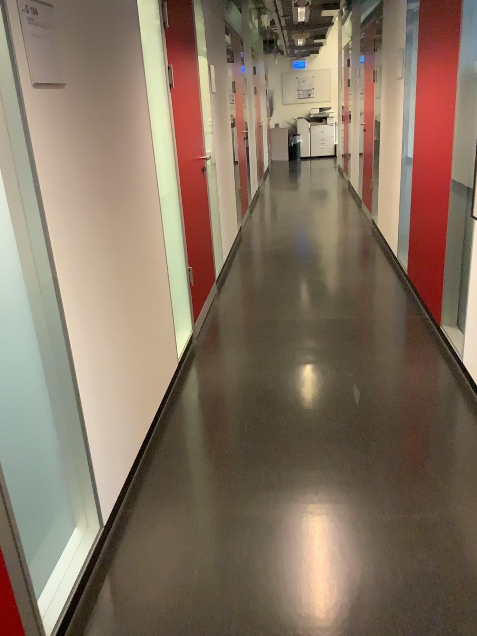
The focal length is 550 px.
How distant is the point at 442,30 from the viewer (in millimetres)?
3242

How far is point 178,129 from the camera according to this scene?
3305mm

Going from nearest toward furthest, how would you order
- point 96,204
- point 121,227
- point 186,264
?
point 96,204 < point 121,227 < point 186,264

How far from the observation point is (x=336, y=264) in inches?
193

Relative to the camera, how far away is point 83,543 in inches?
72.3

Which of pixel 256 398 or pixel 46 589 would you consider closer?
pixel 46 589

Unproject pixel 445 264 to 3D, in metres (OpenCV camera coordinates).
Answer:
(1.17, -0.31, 3.11)

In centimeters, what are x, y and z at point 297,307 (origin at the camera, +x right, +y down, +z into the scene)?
(43, -7, 398)

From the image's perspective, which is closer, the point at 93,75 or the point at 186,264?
the point at 93,75

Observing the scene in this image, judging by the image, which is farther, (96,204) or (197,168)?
(197,168)

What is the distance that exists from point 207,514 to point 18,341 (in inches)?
38.1

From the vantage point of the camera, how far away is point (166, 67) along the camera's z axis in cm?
292

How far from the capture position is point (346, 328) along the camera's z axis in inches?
141

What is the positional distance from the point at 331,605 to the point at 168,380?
1.48 metres

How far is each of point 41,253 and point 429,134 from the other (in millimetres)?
2711

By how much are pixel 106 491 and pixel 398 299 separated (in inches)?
105

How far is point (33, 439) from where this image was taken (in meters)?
1.61

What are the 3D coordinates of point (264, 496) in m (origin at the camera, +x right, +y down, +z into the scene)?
(0.10, 0.68, 2.11)

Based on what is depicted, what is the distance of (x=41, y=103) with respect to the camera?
148 cm

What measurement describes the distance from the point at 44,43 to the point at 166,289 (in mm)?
1444

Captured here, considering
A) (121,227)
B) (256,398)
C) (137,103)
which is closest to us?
(121,227)

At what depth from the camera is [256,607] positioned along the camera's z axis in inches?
65.3

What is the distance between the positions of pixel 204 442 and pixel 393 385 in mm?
1039
